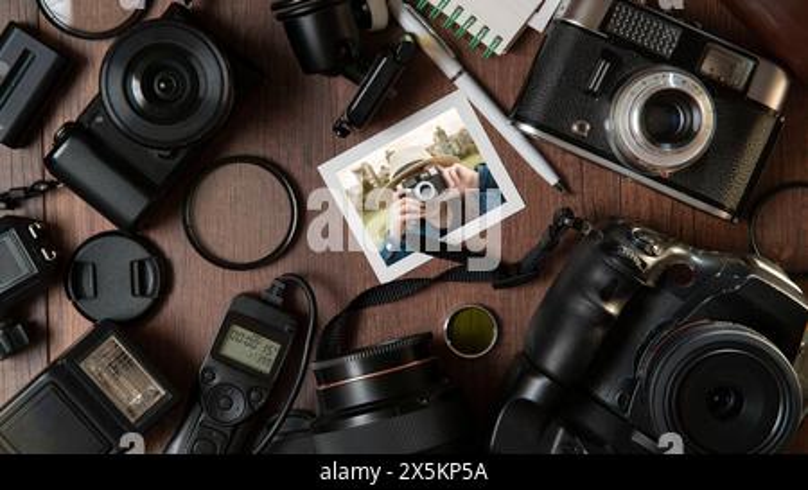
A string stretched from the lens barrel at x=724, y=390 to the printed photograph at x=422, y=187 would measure nineteen centimetres.
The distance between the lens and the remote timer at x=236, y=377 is seventy-five centimetres.
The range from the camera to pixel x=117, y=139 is seventy-four centimetres.
